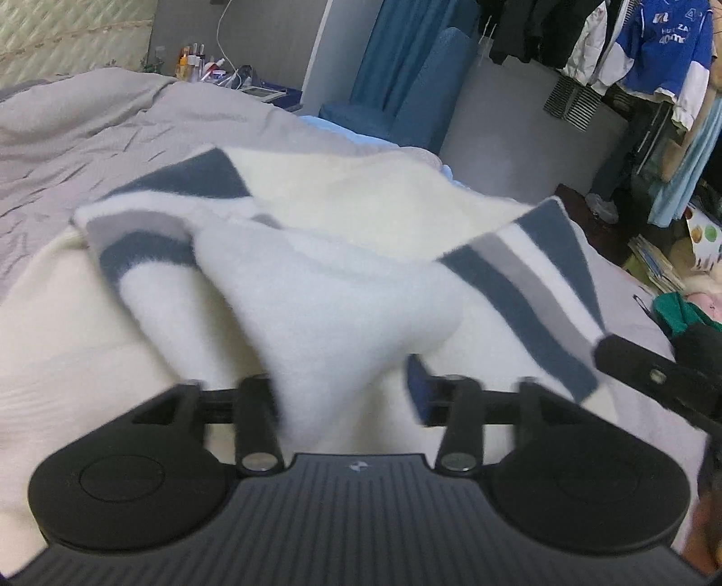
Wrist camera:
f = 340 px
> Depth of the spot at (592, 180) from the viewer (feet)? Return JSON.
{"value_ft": 6.1}
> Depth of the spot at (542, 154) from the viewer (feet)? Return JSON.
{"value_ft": 6.2}
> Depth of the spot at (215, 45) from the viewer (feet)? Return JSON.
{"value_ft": 3.5}
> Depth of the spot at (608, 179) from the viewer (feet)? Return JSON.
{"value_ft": 5.6}
